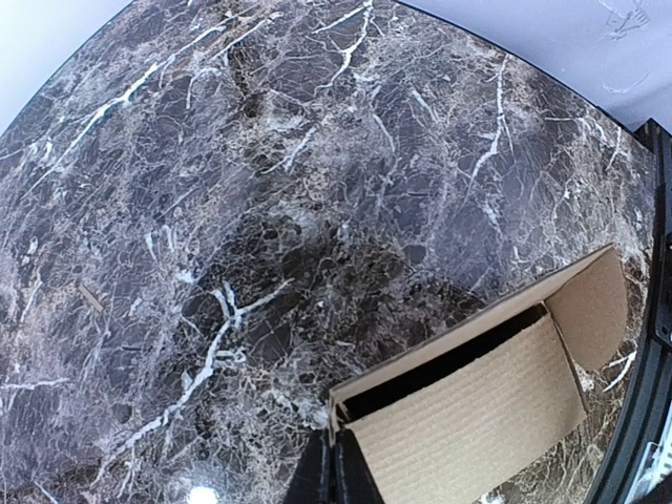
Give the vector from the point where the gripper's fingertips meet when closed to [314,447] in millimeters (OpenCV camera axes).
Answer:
(-5, -7, -13)

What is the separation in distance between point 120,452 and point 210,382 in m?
0.095

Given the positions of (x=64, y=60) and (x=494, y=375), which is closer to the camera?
(x=494, y=375)

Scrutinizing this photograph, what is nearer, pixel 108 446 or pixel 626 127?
pixel 108 446

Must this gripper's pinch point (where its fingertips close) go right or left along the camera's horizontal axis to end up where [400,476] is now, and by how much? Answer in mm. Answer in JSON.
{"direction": "right", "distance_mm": 27}

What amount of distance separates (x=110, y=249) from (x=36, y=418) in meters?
0.161

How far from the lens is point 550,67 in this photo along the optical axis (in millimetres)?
371

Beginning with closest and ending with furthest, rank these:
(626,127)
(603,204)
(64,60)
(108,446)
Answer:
(108,446) → (603,204) → (64,60) → (626,127)

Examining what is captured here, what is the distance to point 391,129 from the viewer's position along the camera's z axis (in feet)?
0.970

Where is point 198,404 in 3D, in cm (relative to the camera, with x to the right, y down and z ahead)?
(-8.8, 10.4, 22.3)

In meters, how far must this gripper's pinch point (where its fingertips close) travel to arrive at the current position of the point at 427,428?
0.054

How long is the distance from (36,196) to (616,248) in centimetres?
56.5

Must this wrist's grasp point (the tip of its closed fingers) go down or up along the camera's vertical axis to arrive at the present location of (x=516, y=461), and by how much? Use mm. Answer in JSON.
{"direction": "down", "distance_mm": 36}

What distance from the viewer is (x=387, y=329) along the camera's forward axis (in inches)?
9.63

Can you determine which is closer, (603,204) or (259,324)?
(259,324)

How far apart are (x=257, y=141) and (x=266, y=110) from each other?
0.112 ft

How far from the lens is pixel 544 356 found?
0.441 feet

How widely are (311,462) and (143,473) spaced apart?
0.706 ft

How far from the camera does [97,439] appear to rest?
20.8 cm

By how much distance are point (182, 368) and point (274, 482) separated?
0.102 m

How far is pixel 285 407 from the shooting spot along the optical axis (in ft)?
0.741

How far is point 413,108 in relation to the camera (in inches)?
11.99

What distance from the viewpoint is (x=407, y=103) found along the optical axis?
12.06 inches

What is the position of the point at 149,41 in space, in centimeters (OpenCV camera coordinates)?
(-20.3, -24.3, 32.9)

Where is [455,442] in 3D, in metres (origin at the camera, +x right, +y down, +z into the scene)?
(0.052, 0.077, 0.126)

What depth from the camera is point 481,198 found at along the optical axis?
10.99 inches

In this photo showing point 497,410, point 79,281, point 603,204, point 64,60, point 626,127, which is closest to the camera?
point 497,410
